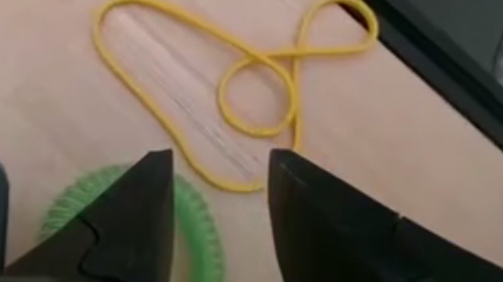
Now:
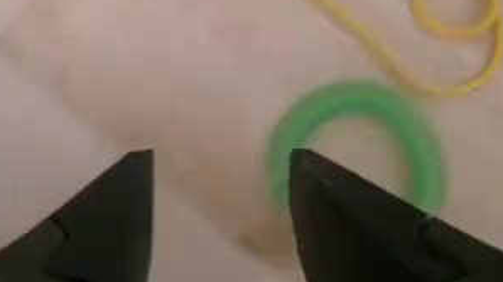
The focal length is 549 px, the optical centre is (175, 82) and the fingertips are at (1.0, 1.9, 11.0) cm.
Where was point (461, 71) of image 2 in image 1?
[255, 169]
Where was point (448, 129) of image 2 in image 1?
[234, 228]
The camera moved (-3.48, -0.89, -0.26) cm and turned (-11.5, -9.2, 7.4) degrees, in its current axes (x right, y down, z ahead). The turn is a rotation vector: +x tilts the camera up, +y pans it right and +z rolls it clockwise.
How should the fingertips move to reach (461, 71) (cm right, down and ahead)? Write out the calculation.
In image 1: (255, 169)
Lens distortion: small
Without the rotation = (255, 169) rotated by (11.5, 9.2, -7.4) degrees = (351, 42)
Parallax in x = 351 - 461 = -110 px
Pixels from centre = 351 - 175 = 176 px
Depth = (focal length · move right - pixels from centre · move ahead) / parallax = (549 · (-3.48) - 176 · (-0.26)) / (-110) = (-1910.52 - (-45.76)) / (-110) = -1864.76 / (-110) = 17.0 cm
Right of the camera = (x - centre x) · depth / focal length = (461 - 175) · 17.0 / 549 = 8.9 cm
Down from the camera = (y - centre y) · depth / focal length = (71 - 82) · 17.0 / 549 = -0.3 cm
From the fingertips = (right, down, depth) - fingertips = (8.9, -0.3, 17.0) - (1.0, 1.9, 11.0) = (7.9, -2.2, 6.0) cm
Would closing now pinch that exact spot? no
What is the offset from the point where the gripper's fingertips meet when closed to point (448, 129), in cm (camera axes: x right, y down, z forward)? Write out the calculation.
In image 1: (234, 228)
Lens distortion: small
Without the rotation = (234, 228) rotated by (11.5, 9.2, -7.4) degrees = (334, 103)
Parallax in x = 334 - 448 = -114 px
Pixels from centre = 334 - 175 = 159 px
Depth = (focal length · move right - pixels from centre · move ahead) / parallax = (549 · (-3.48) - 159 · (-0.26)) / (-114) = (-1910.52 - (-41.34)) / (-114) = -1869.18 / (-114) = 16.4 cm
Right of the camera = (x - centre x) · depth / focal length = (448 - 175) · 16.4 / 549 = 8.2 cm
Down from the camera = (y - centre y) · depth / focal length = (129 - 82) · 16.4 / 549 = 1.4 cm
From the fingertips = (right, down, depth) - fingertips = (8.2, 1.4, 16.4) - (1.0, 1.9, 11.0) = (7.2, -0.5, 5.4) cm
Would closing now pinch that exact spot? no
